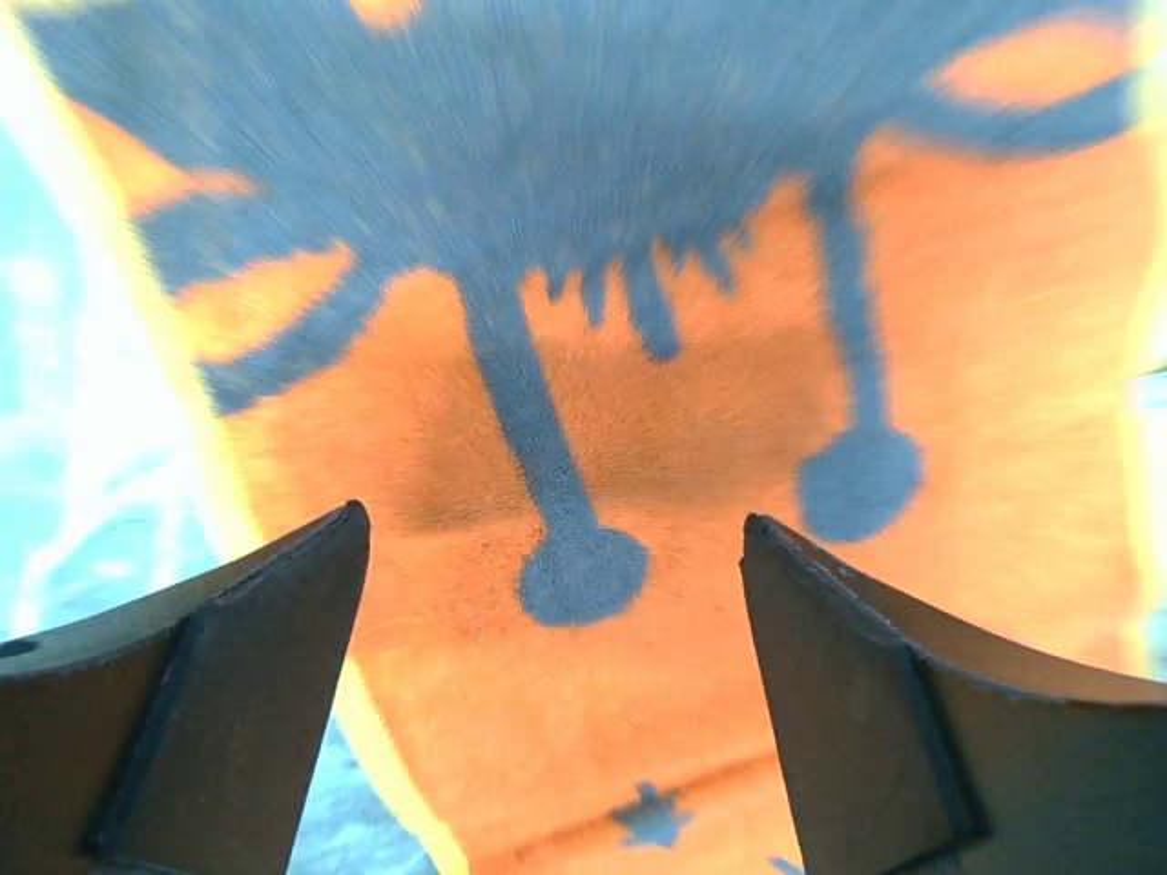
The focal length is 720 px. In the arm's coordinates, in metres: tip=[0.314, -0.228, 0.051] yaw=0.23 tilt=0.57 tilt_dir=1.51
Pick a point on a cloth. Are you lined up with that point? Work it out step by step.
Cloth: pixel (577, 283)
Spot straight below the gripper: (530, 455)
Error right in the picture ≈ 0.011 m
Error up in the picture ≈ 0.045 m
Picture right, in the arm's axes = (cos(yaw), sin(yaw)) = (cos(0.23), sin(0.23)) = (0.974, 0.228)
Picture up, in the arm's axes = (-sin(yaw), cos(yaw)) = (-0.228, 0.974)
Move = error right × picture right + error up × picture up = 0.011 × (0.974, 0.228) + 0.045 × (-0.228, 0.974) = (0.000, 0.046) m
Goal = tip + move = (0.314, -0.228) + (0.000, 0.046) = (0.314, -0.182) m
Distance to move = √(0.000² + 0.046²) = 0.046 m
Lined up (within 0.02 m)? 0.046 ≥ 0.02, so no
